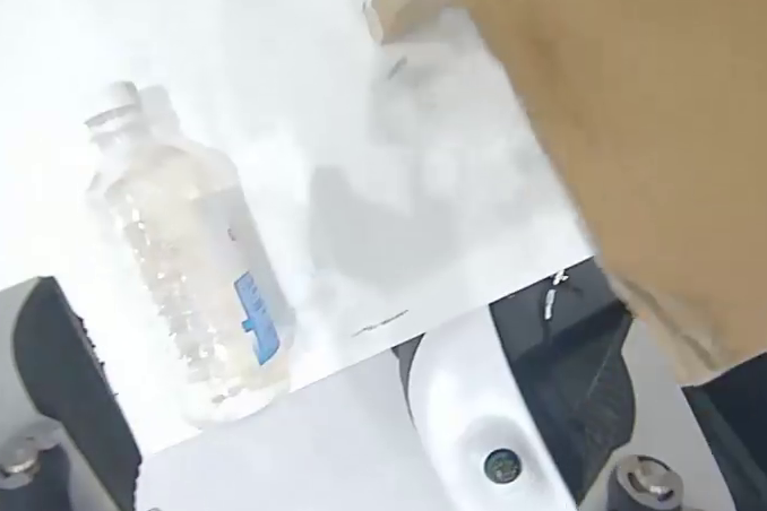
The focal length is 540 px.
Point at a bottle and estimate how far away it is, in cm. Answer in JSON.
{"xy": [169, 193], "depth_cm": 29.2}
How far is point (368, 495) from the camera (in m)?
1.112
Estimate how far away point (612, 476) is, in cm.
8.3
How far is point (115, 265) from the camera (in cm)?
32.2
